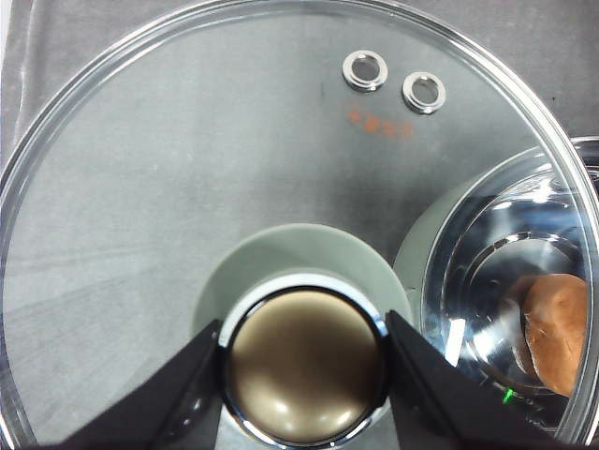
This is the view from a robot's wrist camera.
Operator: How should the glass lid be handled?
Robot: Grip it firmly and set it down gently so the glass doesn't chip or crack.
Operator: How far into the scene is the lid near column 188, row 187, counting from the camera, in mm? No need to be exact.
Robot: approximately 447 mm
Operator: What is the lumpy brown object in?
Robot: A shiny metal container
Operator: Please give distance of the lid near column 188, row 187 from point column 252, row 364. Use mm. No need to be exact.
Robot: approximately 372 mm
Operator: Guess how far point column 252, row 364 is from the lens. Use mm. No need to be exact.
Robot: approximately 101 mm
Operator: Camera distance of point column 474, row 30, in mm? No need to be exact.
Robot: approximately 458 mm
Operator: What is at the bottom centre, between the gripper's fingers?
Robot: It is a round, gold-coloured knob with a shiny silver rim.
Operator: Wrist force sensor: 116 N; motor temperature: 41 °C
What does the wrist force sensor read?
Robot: The wrist force sensor reads 116 N.
